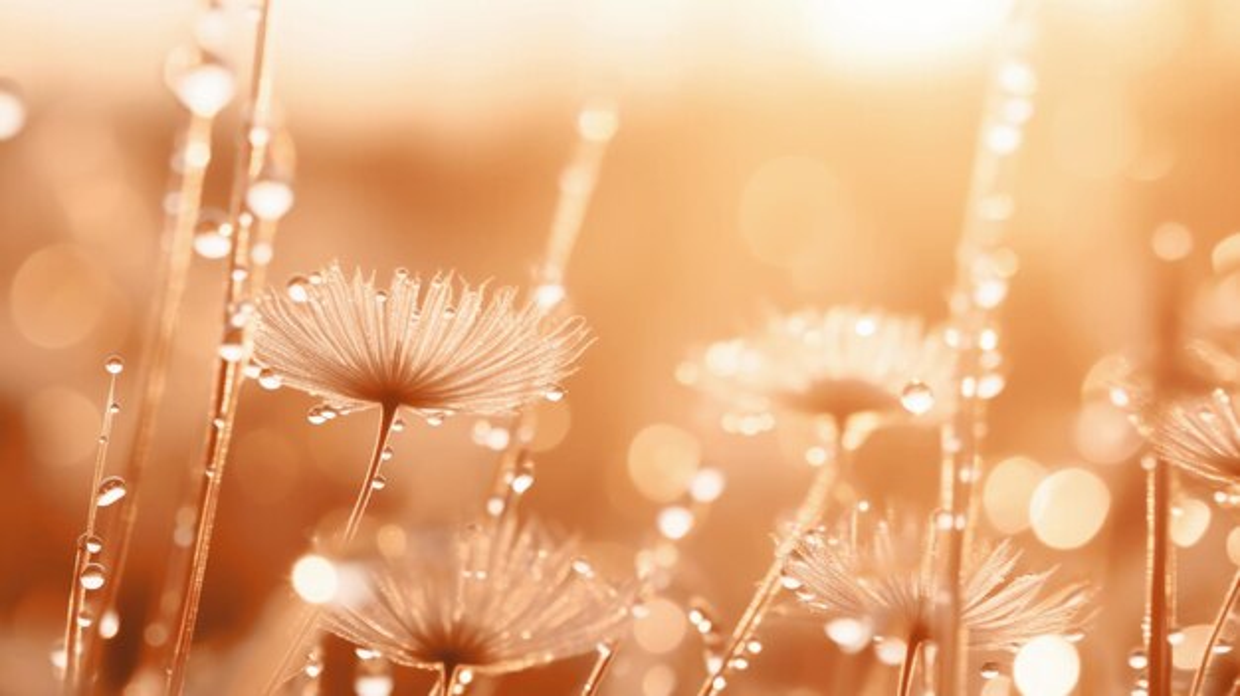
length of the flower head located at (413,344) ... 21 mm
